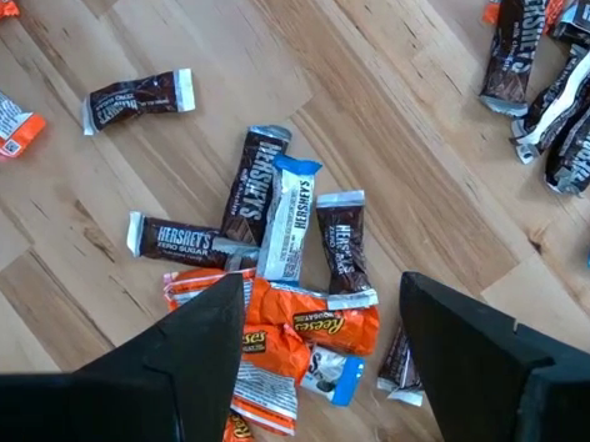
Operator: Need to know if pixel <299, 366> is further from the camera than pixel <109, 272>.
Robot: No
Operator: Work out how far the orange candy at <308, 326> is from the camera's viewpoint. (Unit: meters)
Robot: Its depth is about 0.255 m.
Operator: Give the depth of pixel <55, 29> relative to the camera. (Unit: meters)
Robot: Approximately 0.279 m.
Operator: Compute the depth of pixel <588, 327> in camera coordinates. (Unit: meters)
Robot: Its depth is about 0.265 m.
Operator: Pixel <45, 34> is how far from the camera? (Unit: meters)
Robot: Roughly 0.280 m from the viewpoint.
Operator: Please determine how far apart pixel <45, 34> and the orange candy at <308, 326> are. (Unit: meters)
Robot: Straight line: 0.270 m.
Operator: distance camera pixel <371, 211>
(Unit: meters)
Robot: 0.271 m or so.
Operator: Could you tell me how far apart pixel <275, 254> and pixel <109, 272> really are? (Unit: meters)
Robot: About 0.122 m apart.
